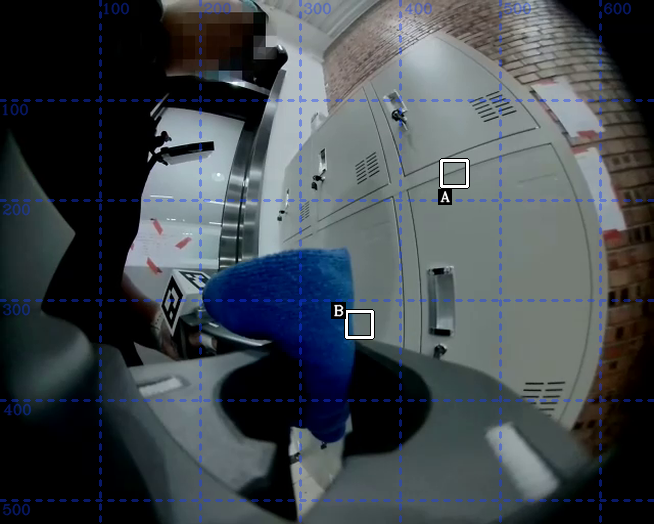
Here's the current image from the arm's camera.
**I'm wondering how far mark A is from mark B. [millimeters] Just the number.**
345

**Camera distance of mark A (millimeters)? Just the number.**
187

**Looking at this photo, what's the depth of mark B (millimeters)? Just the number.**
328

